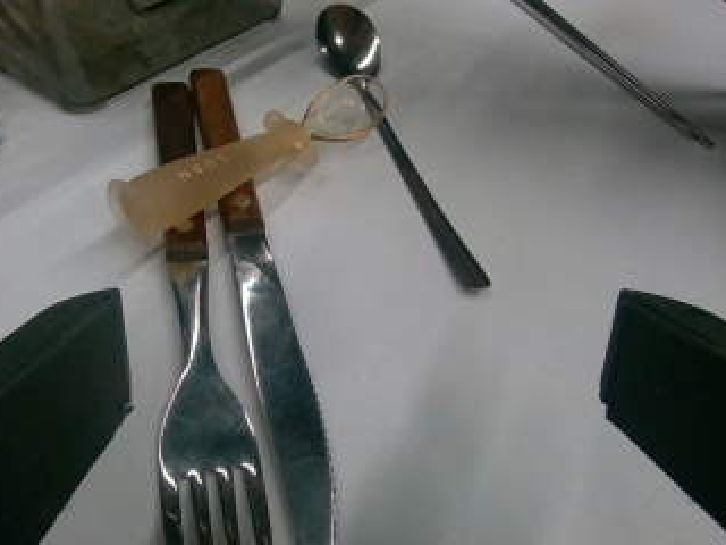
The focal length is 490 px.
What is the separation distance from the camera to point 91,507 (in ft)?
0.350

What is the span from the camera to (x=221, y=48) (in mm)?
248

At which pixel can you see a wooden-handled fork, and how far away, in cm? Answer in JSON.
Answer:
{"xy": [191, 330], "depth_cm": 13.8}

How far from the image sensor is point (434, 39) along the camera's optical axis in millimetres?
306

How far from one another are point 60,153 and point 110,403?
0.469 feet

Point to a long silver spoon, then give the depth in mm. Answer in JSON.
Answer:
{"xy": [400, 146], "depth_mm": 222}

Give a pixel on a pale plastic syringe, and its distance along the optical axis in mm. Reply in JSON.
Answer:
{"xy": [209, 175], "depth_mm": 153}

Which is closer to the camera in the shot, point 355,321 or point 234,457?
point 234,457

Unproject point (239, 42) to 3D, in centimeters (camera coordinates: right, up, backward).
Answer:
(-6.6, 12.3, -25.7)

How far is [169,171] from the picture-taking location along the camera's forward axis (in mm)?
144

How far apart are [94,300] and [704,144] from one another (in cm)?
31.4

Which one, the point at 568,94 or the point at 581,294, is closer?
the point at 581,294

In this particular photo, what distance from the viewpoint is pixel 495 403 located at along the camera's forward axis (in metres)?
0.149

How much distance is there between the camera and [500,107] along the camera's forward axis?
265mm

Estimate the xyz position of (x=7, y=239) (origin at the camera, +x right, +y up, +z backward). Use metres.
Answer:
(-0.114, 0.011, -0.148)

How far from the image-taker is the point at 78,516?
10.5 centimetres

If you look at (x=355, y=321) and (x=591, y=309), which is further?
(x=591, y=309)

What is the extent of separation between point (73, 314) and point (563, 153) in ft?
0.773

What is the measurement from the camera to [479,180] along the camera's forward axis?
0.720 ft

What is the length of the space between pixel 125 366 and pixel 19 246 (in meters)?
0.100

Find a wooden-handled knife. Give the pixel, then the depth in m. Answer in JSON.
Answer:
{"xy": [264, 307], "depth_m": 0.148}
